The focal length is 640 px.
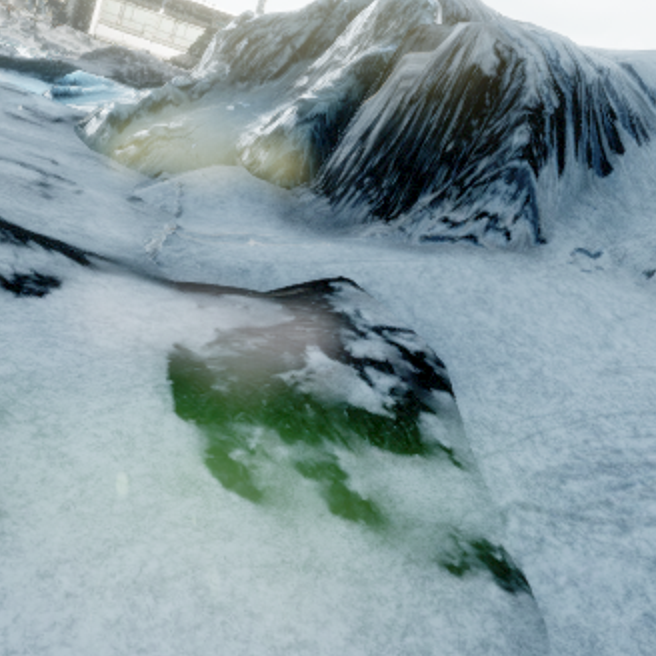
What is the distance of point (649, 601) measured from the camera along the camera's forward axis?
3065mm

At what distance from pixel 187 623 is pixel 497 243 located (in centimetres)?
483

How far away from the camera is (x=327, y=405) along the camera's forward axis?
348cm

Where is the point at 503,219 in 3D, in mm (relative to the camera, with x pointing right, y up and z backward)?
(1575, 1059, -6274)

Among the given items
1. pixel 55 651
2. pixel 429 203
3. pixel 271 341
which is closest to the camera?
pixel 55 651

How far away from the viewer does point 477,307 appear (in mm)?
5166

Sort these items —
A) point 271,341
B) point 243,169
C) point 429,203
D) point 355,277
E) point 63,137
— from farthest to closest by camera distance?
1. point 63,137
2. point 243,169
3. point 429,203
4. point 355,277
5. point 271,341

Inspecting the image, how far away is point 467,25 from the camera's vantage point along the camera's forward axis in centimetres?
718

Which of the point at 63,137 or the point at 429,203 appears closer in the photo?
the point at 429,203

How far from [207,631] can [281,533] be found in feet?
1.85

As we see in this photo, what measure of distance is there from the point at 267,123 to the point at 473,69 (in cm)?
334

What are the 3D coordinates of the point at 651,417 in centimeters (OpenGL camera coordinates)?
(179, -46, -422)

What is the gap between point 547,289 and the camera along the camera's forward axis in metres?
5.54

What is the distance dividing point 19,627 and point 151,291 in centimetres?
262

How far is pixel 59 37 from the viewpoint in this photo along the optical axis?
109 ft

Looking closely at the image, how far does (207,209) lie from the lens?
758 centimetres

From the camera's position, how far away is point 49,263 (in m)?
3.90

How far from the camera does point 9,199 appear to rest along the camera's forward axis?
213 inches

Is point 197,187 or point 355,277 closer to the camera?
point 355,277

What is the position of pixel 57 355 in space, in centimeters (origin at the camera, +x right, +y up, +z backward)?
(-137, -14, -310)

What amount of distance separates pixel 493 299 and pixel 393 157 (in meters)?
2.74

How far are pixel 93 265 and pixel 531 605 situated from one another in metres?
3.24

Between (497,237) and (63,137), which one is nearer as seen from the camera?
(497,237)
